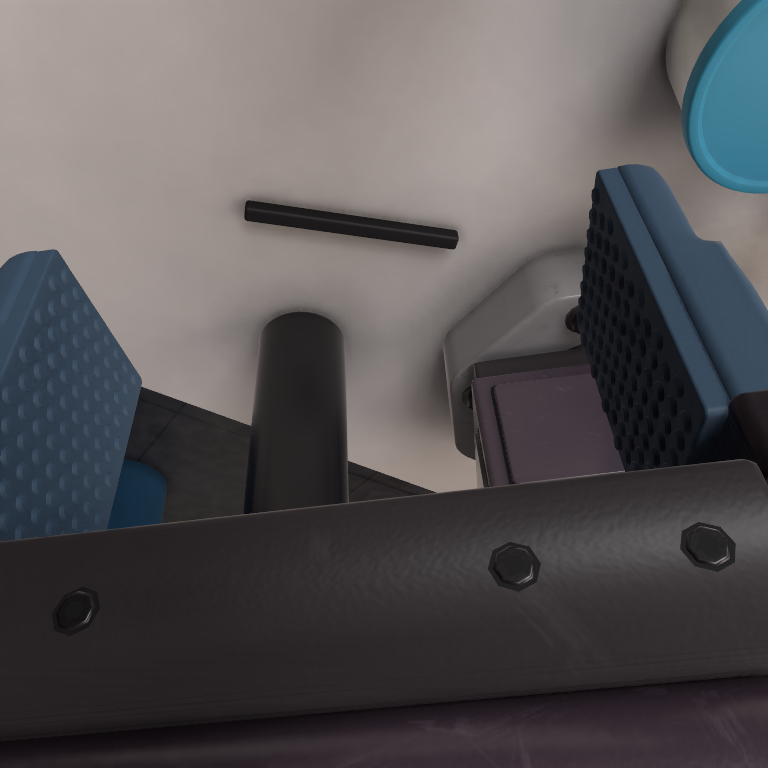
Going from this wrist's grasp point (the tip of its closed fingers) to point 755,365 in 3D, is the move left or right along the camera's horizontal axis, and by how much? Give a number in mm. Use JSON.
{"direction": "right", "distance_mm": 54}

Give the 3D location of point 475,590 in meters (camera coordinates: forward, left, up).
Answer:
(0.061, -0.008, -0.019)

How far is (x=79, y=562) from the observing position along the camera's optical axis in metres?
0.069

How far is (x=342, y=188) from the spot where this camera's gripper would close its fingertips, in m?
0.289

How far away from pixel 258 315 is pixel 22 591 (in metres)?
0.420

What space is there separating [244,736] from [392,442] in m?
0.555

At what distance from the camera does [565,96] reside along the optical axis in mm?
364

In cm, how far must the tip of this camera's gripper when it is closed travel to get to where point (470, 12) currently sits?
26.3

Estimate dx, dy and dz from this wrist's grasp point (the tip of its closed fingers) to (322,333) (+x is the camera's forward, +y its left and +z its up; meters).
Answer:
(0.336, 0.034, 0.017)

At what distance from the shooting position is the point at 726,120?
311 millimetres

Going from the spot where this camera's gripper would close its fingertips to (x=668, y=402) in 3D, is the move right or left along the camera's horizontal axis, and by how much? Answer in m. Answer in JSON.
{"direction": "right", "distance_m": 0.047}

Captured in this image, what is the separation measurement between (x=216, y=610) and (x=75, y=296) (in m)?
0.081

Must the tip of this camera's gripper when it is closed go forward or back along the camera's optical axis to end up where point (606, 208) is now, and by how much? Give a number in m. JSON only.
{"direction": "back", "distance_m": 0.021}

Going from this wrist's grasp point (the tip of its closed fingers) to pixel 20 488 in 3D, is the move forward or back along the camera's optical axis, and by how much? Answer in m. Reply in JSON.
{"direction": "back", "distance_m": 0.029}

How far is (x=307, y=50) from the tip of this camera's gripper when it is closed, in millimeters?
259

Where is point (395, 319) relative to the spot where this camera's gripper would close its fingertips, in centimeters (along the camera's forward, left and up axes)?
(35.9, -1.7, 2.9)

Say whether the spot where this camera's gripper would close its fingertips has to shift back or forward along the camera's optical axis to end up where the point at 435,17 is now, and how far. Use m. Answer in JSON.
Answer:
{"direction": "forward", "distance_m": 0.199}

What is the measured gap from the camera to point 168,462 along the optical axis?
1.858 meters

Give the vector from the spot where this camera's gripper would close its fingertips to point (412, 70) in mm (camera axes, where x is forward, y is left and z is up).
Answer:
(218, -24, 146)

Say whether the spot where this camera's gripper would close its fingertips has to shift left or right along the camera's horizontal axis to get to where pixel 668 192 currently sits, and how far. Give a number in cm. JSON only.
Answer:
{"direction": "right", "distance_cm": 5.4}
